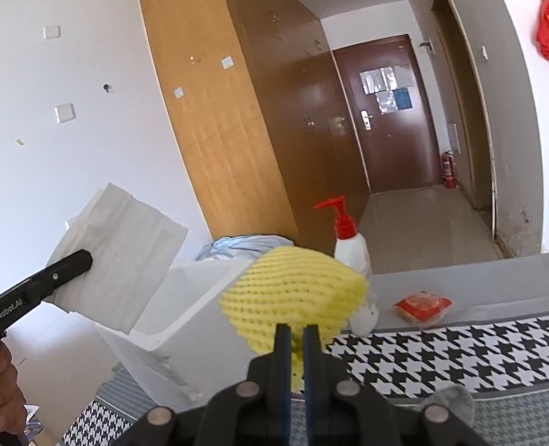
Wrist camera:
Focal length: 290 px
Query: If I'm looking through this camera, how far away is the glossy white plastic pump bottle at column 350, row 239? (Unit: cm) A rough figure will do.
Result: ~36 centimeters.
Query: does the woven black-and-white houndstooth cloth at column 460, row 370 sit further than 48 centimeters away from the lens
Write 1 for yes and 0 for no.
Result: 0
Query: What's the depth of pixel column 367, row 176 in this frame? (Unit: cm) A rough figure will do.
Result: ~371 centimeters.
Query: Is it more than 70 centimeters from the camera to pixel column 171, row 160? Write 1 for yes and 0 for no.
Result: 1
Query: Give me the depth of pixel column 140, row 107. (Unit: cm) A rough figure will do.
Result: ~141 centimeters.
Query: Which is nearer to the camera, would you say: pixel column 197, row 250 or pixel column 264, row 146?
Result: Pixel column 264, row 146.
